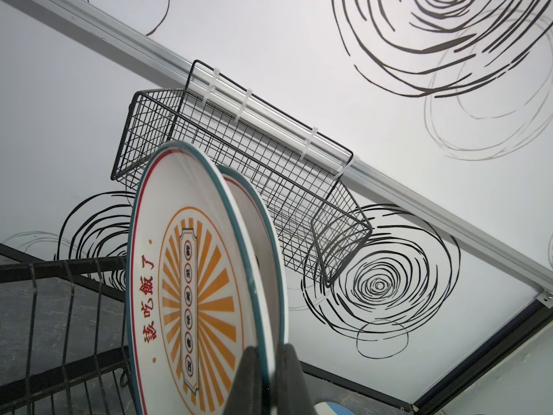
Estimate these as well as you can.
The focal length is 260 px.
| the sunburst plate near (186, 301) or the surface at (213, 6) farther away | The surface at (213, 6). |
